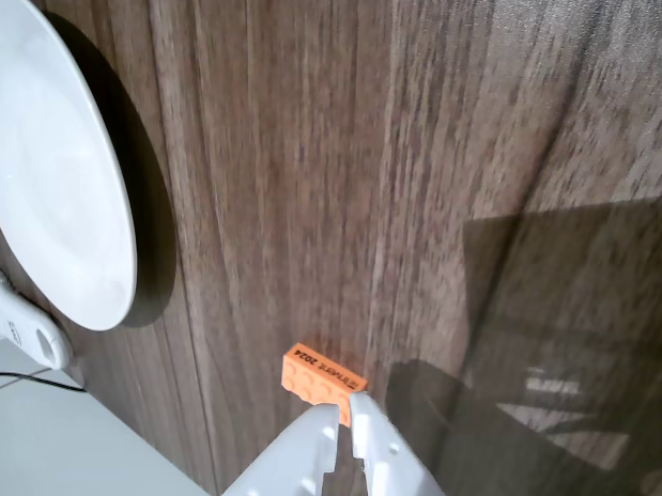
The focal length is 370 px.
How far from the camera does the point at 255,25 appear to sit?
127 millimetres

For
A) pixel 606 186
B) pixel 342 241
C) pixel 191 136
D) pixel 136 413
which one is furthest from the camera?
pixel 136 413

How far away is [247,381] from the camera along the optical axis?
0.199 m

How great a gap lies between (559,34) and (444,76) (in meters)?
0.025

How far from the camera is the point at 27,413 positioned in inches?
15.78

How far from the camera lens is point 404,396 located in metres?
0.141

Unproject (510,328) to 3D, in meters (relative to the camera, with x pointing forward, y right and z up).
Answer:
(0.112, 0.052, -0.024)

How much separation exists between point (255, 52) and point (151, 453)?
0.377 metres

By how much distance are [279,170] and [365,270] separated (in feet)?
0.162

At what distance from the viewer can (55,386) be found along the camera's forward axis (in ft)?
1.400

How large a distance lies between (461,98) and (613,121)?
0.033 m

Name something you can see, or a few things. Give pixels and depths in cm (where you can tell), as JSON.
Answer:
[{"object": "plate", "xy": [51, 192], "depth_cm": 24.0}, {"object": "block", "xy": [321, 372], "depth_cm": 15.0}, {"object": "cable", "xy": [39, 380]}]

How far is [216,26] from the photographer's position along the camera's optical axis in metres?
0.136

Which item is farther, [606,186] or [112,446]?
[112,446]

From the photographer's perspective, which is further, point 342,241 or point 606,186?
point 342,241

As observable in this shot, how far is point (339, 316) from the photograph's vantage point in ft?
0.482

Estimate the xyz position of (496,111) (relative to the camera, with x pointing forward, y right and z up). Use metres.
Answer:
(0.098, 0.041, 0.033)

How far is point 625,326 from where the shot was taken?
0.317 ft
